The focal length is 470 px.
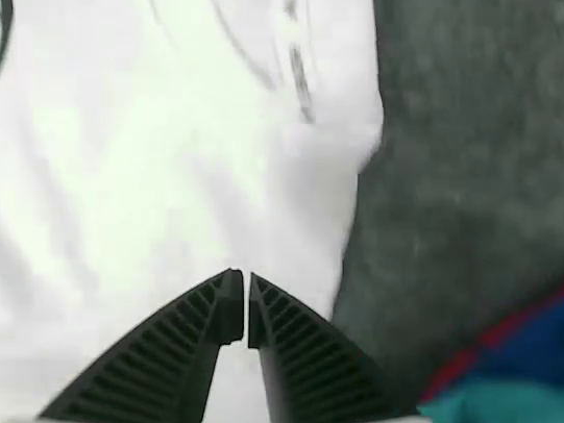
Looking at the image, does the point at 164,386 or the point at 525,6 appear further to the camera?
the point at 525,6

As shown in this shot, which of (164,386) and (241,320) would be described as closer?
(164,386)

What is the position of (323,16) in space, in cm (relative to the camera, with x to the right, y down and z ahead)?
(1.5, -7.1, 17.1)

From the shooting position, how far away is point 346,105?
0.584 feet

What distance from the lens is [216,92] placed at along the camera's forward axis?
0.568 ft

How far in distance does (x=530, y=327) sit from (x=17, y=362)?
208 millimetres

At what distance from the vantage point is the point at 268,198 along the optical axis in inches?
7.21

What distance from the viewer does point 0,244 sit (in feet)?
0.58

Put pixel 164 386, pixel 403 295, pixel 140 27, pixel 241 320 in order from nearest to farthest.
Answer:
pixel 164 386 → pixel 241 320 → pixel 140 27 → pixel 403 295

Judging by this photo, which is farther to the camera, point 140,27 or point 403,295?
point 403,295

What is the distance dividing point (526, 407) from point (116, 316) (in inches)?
6.04

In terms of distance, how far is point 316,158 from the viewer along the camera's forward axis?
7.15 inches

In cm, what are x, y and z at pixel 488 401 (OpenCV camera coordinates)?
(7.3, 6.8, 17.0)

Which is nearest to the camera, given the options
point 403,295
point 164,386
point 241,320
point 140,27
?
point 164,386

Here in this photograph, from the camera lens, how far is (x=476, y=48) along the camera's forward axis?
177 millimetres

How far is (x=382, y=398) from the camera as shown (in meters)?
0.09

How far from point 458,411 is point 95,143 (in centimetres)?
16.5

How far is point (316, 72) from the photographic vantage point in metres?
0.17

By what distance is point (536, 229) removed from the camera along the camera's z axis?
195 millimetres

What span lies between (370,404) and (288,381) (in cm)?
1.6

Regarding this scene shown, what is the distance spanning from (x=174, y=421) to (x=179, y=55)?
12.9 cm

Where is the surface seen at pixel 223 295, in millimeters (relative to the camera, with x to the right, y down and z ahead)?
(-15, 21, 119)

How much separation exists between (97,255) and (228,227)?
52 millimetres
